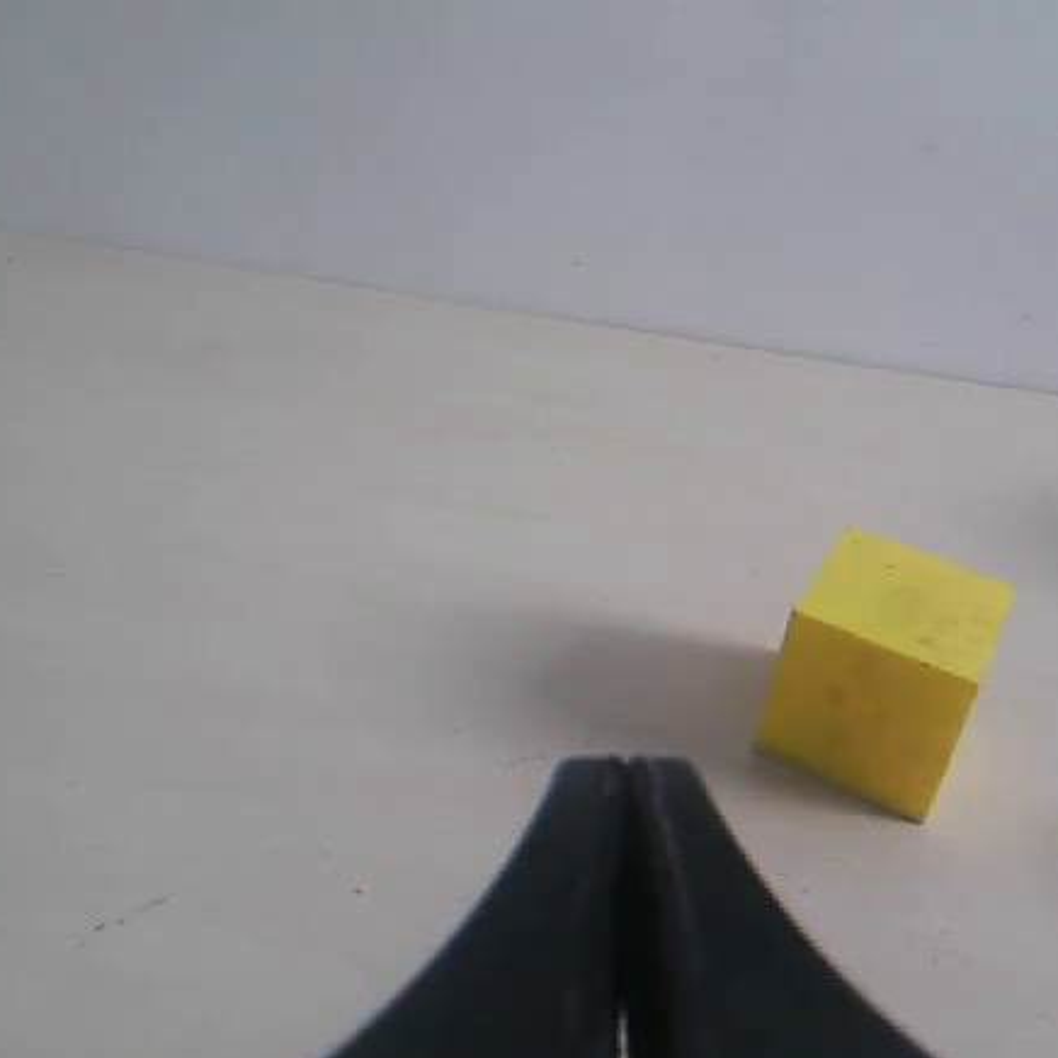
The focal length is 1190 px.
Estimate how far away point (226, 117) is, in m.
0.62
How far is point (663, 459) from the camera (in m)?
0.56
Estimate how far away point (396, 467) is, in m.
0.52
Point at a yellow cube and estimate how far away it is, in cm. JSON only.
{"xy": [896, 629], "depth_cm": 36.7}
